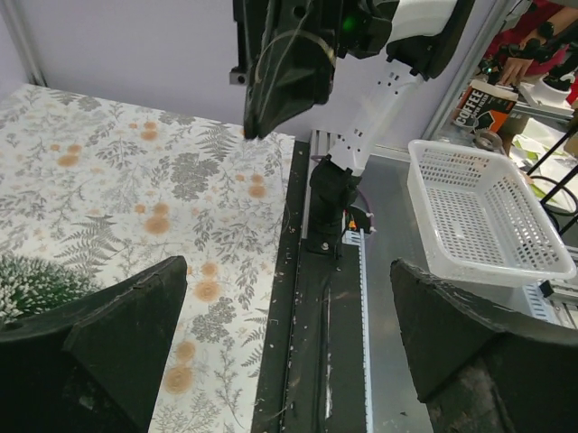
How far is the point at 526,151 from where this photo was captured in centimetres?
225.5

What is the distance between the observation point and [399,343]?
0.590 meters

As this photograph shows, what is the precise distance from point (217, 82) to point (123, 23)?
0.781 ft

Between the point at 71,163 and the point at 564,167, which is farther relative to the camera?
the point at 564,167

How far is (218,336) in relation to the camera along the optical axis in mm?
548

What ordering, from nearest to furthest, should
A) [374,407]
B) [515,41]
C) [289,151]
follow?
[374,407]
[289,151]
[515,41]

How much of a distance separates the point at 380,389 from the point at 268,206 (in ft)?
1.325

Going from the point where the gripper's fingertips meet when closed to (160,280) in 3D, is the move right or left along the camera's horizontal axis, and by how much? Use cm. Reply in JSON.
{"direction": "left", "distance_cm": 4.3}

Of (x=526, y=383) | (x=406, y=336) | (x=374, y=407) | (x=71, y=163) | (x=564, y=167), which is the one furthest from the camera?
(x=564, y=167)

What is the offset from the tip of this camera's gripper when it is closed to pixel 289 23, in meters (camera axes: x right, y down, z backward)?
(0.001, -0.136, -0.058)

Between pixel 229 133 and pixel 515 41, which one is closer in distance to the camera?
pixel 229 133

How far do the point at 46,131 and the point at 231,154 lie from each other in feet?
1.365

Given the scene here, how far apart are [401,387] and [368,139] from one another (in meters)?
0.401

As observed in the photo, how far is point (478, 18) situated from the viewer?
70.9cm

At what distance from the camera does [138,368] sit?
0.105m

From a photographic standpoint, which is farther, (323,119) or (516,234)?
(323,119)

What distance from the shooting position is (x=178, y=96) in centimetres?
91.0

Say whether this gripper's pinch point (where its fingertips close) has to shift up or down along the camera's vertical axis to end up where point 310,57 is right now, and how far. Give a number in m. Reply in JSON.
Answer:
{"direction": "up", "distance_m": 0.129}

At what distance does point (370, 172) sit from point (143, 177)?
530mm

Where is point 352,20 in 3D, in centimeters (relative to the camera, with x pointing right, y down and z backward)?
(5.8, -18.7, -32.6)

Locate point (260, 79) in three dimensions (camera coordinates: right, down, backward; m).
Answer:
(-0.017, -0.082, -0.204)

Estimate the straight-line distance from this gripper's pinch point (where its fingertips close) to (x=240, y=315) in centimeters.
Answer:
45.7

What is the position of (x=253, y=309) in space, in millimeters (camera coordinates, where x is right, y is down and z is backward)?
(-62, 150, -587)

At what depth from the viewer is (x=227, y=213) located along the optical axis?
716mm

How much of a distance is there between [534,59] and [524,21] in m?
0.128

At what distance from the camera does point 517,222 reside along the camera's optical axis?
0.754 m

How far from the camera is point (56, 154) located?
743 millimetres
